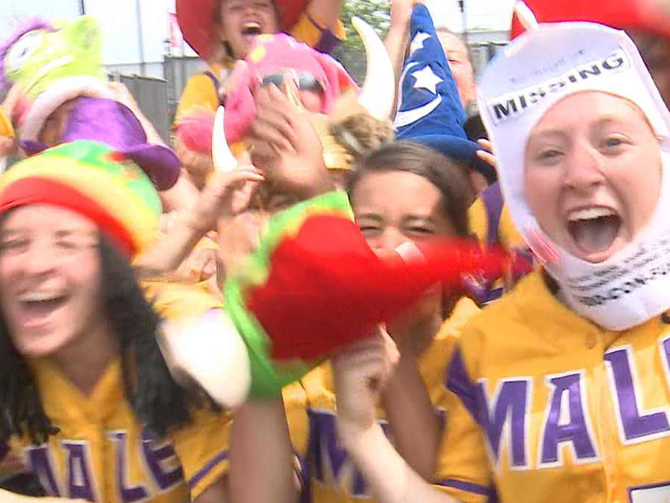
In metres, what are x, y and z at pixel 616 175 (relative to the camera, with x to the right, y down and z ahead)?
(0.43, -0.11, 1.49)

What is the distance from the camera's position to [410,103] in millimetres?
2838

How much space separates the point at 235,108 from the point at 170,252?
391 millimetres

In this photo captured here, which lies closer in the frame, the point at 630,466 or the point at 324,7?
the point at 630,466

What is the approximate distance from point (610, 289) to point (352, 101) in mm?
895

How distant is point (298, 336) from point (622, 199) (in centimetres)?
55

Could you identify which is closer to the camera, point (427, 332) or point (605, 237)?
point (605, 237)

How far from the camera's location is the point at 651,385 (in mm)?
1525

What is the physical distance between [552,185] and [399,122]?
1.36 meters

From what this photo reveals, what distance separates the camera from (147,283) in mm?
2105

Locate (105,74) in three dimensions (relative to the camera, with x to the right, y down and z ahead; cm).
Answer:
(-78, -60, 333)

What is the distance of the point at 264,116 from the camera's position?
164 cm

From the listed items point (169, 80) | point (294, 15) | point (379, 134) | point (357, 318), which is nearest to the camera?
point (357, 318)

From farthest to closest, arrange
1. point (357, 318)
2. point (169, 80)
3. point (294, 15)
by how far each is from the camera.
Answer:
1. point (169, 80)
2. point (294, 15)
3. point (357, 318)

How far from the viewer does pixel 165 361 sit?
1.83 meters

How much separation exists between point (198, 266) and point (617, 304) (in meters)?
1.28

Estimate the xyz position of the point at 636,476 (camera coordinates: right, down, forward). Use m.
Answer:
(0.46, 0.34, 1.48)

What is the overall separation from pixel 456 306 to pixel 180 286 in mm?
621

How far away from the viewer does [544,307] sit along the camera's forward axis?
5.36 feet

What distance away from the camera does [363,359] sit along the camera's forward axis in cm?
149

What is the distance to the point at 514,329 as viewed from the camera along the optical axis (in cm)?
164

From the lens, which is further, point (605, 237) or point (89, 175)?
point (89, 175)

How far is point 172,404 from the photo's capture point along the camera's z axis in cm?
182
